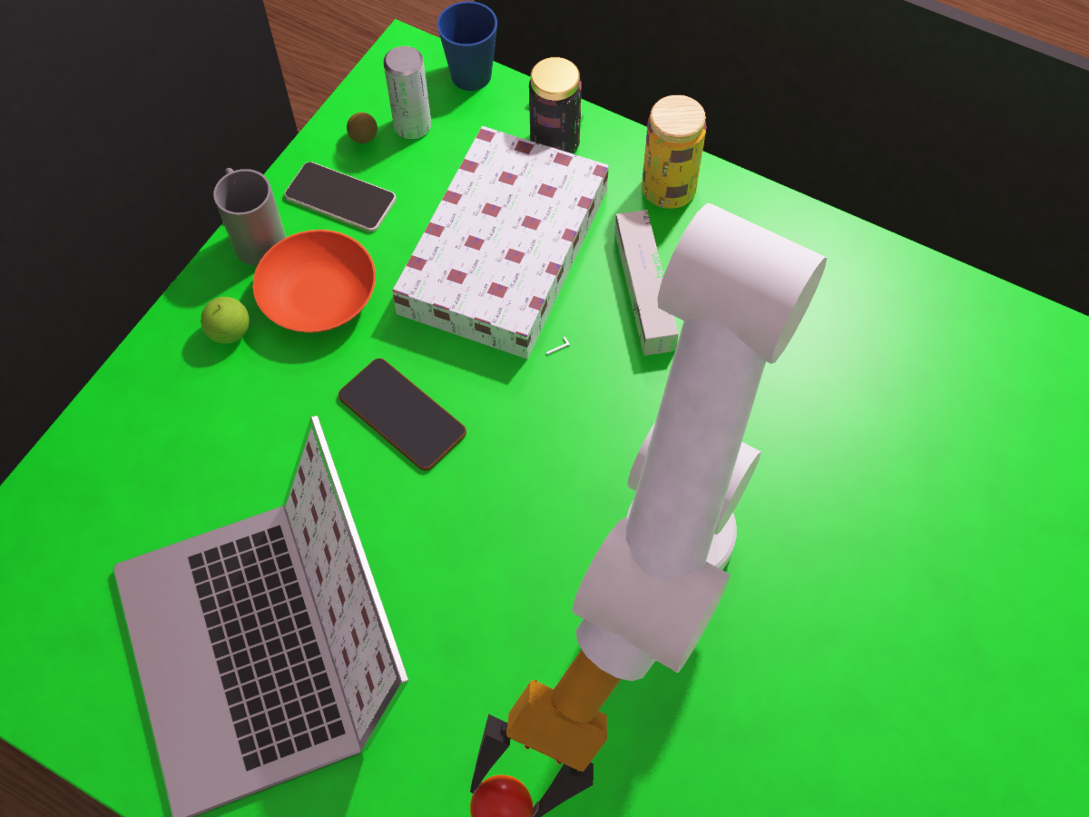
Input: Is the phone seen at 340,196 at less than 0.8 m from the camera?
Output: no
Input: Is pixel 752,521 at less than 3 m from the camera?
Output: yes
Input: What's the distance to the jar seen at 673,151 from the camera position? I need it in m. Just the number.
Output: 1.62
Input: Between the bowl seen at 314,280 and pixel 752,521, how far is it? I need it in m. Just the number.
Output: 0.65
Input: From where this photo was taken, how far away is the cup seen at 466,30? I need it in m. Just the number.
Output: 1.81
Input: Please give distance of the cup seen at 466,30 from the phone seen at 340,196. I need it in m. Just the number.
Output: 0.31
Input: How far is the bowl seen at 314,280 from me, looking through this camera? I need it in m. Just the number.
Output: 1.68
